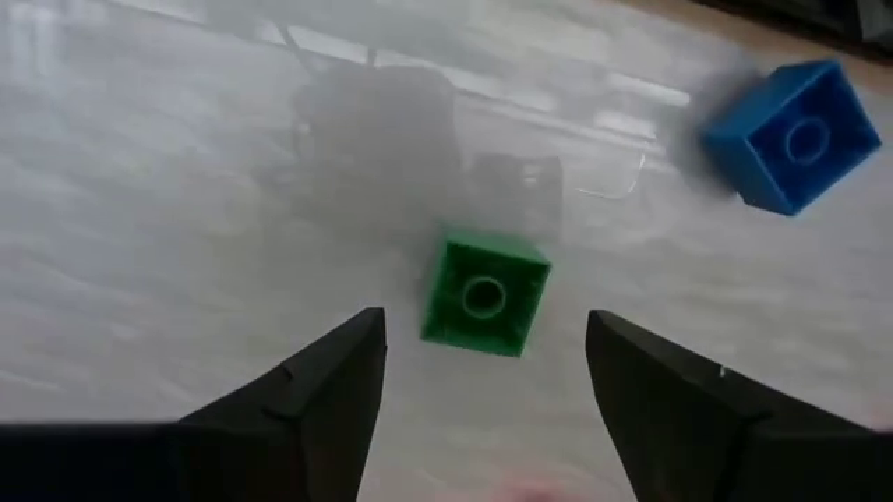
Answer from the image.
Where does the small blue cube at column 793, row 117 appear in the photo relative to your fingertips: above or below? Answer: above
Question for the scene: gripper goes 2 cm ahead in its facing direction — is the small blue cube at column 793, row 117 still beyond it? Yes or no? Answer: yes
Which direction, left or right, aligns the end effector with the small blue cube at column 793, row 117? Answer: right
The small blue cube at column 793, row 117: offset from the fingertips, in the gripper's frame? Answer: right 9.0 cm; up 4.6 cm; forward 4.0 cm
